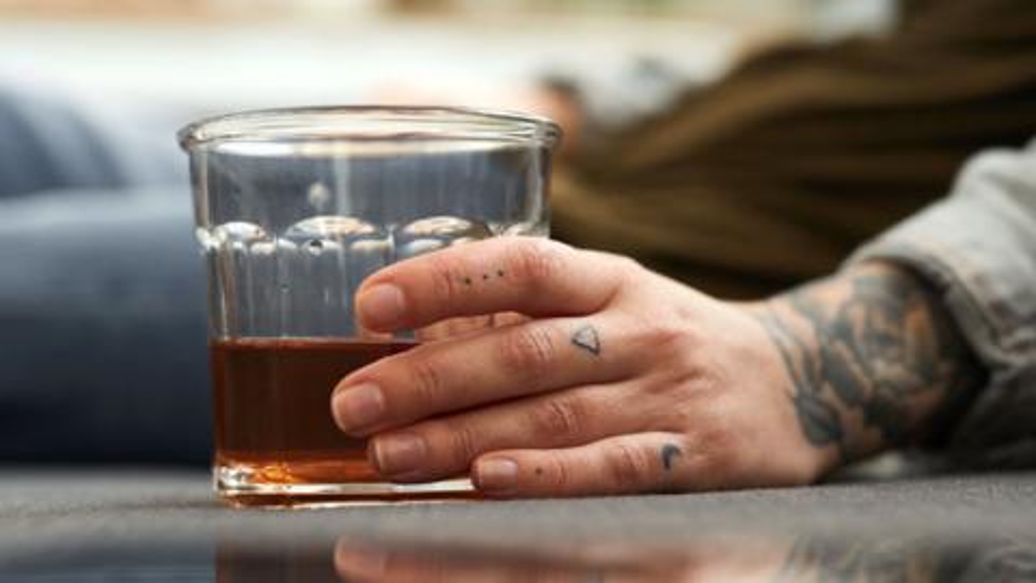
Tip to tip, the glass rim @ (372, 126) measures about 9 centimeters.
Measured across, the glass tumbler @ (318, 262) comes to 10 centimeters.
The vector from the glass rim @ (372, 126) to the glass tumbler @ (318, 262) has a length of 3 centimeters.
